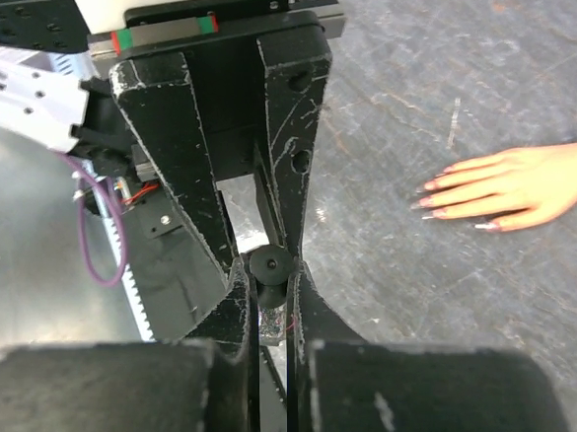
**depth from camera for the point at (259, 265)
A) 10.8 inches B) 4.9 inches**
B

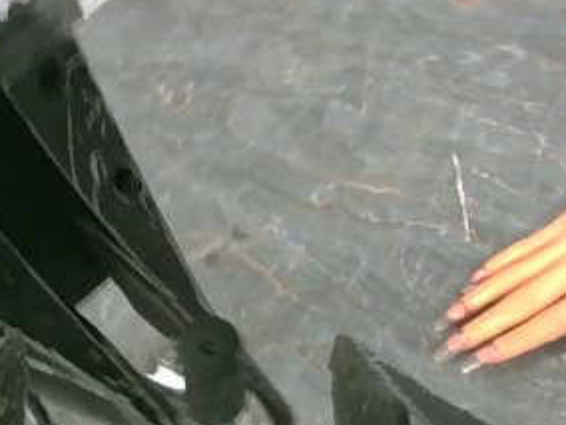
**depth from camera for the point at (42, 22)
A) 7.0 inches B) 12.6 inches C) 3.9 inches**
A

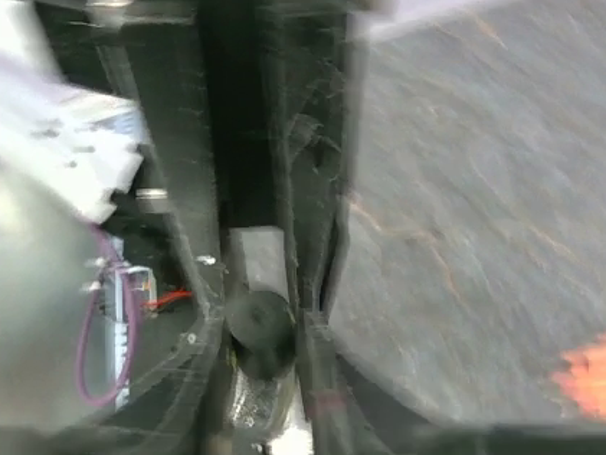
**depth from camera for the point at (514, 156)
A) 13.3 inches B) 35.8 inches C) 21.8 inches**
C

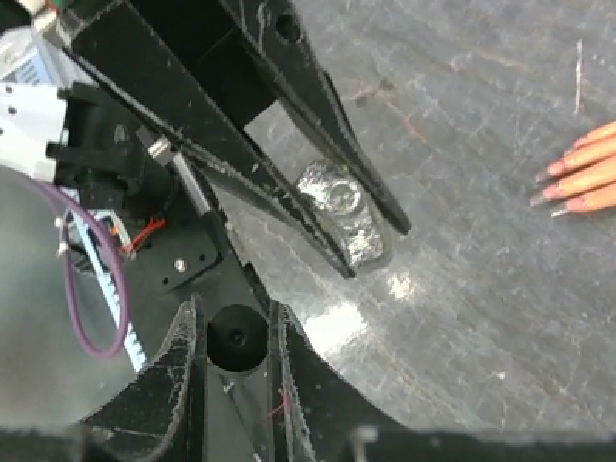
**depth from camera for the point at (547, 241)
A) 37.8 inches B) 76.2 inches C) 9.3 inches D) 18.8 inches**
D

